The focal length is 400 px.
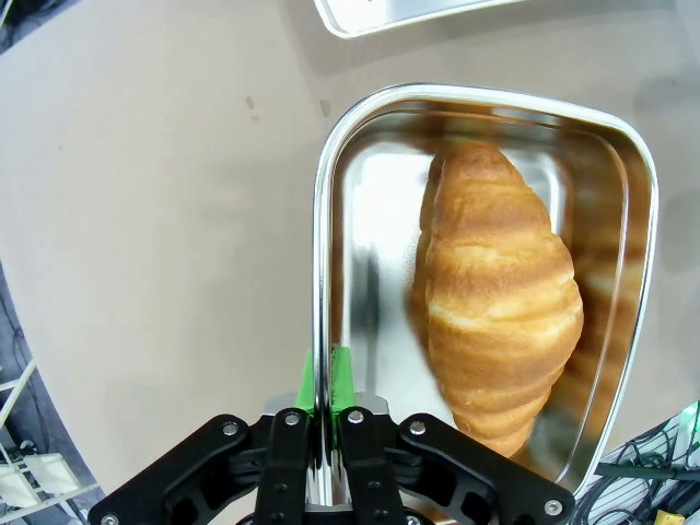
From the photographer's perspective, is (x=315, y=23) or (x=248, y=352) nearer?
(x=315, y=23)

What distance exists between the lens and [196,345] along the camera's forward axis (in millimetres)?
326

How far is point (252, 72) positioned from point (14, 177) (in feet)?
0.870

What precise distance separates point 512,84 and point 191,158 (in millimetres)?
259

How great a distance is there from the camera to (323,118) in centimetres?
28.0

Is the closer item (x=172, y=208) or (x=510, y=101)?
(x=510, y=101)

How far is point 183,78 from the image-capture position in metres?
0.275

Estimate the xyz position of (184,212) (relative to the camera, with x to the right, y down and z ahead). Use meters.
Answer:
(-0.126, -0.047, 0.300)

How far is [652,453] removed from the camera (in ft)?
1.658

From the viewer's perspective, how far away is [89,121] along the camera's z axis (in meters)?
0.283

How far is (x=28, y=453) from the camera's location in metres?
1.435

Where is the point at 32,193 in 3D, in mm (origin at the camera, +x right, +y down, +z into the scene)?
(-299, -75, 297)

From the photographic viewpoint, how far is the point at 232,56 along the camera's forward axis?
0.271 m

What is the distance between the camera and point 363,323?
0.187 meters

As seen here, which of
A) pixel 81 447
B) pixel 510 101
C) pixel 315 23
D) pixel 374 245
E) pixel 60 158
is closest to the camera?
pixel 510 101

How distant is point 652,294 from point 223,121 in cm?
41.9

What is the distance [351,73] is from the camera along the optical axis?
272 mm

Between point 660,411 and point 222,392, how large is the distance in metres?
0.487

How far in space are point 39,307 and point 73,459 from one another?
5.810 feet

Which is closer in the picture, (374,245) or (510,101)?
(510,101)

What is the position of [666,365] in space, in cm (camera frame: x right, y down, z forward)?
(35.7, 10.4, 32.3)

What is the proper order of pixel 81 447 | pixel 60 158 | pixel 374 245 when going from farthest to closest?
pixel 81 447 > pixel 60 158 > pixel 374 245

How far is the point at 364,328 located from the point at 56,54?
0.375m
